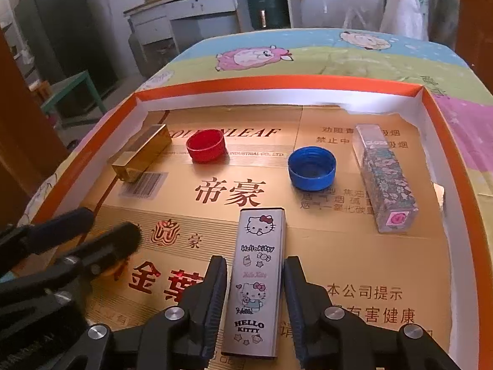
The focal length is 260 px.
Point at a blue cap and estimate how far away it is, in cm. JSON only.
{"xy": [312, 167], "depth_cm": 16.5}
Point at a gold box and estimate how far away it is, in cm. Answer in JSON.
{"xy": [143, 148], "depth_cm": 20.0}
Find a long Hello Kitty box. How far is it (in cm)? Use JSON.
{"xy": [251, 319], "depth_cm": 10.8}
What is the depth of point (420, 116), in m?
0.181
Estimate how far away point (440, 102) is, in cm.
21.9
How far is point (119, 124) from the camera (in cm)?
24.3
